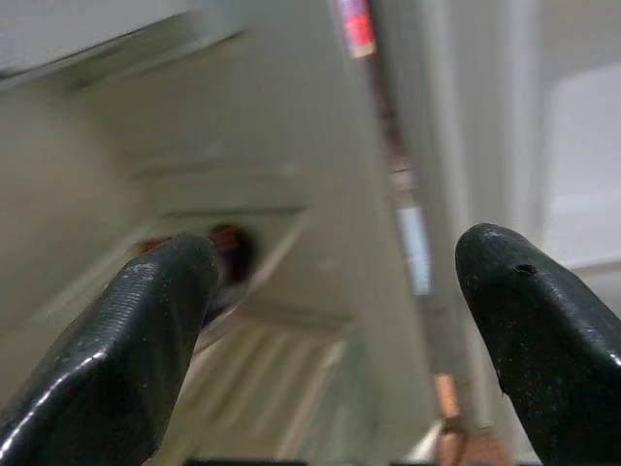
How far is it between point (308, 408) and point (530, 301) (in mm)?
457

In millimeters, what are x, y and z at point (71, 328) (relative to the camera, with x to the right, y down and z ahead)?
(-39, 16, 64)

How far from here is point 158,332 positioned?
6.9 centimetres

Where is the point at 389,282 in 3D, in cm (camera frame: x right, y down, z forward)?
(8.0, 5.0, 40.7)

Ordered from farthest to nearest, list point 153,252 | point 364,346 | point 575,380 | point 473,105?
point 364,346
point 473,105
point 153,252
point 575,380

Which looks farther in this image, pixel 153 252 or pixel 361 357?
pixel 361 357

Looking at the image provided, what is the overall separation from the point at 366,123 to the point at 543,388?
0.856 ft

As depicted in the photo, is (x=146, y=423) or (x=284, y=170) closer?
(x=146, y=423)

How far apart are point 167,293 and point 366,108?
0.259m

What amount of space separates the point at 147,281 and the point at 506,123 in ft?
0.968

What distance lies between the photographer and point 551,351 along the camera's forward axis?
0.066 m

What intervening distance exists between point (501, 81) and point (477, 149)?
0.051m

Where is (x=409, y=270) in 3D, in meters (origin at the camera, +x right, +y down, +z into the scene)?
(0.097, 0.037, 0.393)

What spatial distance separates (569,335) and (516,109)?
0.270 metres

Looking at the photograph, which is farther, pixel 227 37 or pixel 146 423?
pixel 227 37

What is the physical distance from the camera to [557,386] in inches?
2.57

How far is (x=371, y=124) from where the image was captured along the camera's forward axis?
0.305 metres

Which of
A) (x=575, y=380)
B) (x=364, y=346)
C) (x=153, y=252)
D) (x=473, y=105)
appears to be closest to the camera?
(x=575, y=380)

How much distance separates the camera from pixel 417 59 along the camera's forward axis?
0.245m

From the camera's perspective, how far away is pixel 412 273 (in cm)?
39.4

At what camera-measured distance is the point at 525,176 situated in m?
0.313

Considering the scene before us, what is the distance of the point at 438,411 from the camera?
1.739 feet

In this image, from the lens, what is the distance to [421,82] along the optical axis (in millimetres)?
253
